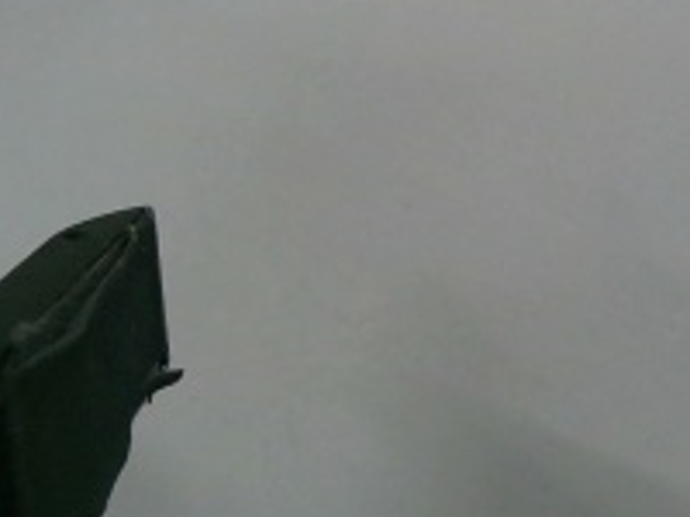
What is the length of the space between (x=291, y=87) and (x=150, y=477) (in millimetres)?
96

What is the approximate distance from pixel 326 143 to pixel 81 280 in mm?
106

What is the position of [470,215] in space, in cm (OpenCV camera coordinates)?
(2.9, -1.0, 17.0)

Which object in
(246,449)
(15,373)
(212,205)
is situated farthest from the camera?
(212,205)

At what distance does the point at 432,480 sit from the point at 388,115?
8.7 cm

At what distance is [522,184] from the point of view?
174mm

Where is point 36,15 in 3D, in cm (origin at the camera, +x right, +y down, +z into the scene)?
(-8.1, -6.4, 20.0)

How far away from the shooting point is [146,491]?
14.4 cm

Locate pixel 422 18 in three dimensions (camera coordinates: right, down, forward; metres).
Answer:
(0.021, -0.065, 0.198)

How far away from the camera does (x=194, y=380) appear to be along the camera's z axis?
15.3 cm

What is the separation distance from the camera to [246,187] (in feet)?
0.571

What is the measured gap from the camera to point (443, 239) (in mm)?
167

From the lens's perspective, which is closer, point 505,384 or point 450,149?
point 505,384

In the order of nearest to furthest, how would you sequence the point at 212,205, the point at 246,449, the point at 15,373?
the point at 15,373
the point at 246,449
the point at 212,205

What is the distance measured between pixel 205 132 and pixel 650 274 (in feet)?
0.356

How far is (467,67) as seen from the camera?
0.625 ft

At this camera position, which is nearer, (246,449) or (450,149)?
(246,449)

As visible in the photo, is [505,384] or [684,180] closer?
[505,384]

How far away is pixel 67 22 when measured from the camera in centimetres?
19.8

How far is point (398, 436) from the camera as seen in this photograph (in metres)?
0.148

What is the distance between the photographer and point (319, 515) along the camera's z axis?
5.58 inches

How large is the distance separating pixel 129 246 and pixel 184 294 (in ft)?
0.248

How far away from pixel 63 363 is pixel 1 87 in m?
0.138
